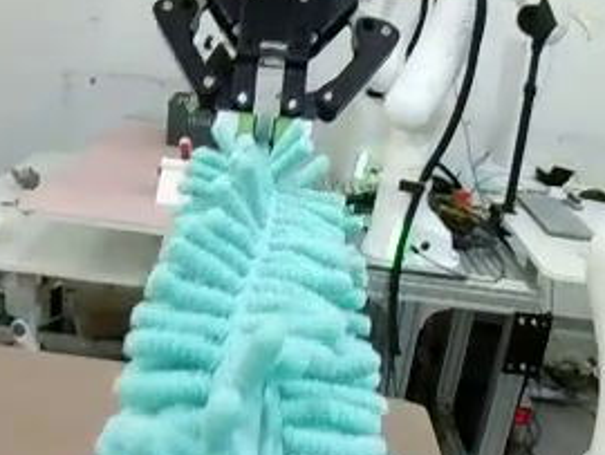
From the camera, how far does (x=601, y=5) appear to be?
3.377 metres

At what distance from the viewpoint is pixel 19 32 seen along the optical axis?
3140mm

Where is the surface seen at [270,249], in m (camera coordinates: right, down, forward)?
(-0.010, 0.007, 0.261)

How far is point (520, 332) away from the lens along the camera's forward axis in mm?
1782

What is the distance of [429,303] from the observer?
1725 mm

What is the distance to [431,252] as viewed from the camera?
1.726m

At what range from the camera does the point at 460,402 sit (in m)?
2.211

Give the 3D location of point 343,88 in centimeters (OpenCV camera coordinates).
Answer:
(2.2, -7.1, 41.3)

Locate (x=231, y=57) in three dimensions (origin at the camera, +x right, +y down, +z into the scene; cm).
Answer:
(-3.6, -9.0, 42.0)

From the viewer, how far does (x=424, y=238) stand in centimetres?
174.2

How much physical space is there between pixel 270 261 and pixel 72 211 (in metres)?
1.405

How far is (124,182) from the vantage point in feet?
6.138

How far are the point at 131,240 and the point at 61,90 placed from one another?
1.599m

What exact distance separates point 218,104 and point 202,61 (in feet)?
0.077

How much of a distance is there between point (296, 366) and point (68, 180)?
5.668 feet

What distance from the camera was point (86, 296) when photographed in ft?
8.120
